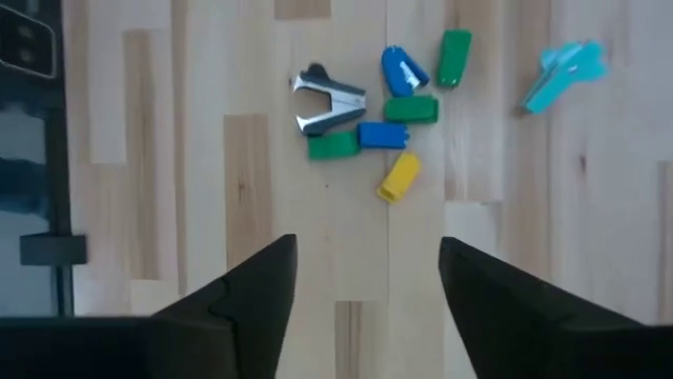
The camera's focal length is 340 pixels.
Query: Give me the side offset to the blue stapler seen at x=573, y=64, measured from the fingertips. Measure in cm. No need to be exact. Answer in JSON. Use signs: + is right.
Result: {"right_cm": 14}
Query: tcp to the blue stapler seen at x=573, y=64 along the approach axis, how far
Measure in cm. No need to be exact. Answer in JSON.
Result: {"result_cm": 14}
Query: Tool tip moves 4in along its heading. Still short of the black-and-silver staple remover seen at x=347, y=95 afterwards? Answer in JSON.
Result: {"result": true}
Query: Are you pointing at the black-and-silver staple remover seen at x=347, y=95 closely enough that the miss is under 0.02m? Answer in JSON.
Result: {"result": false}
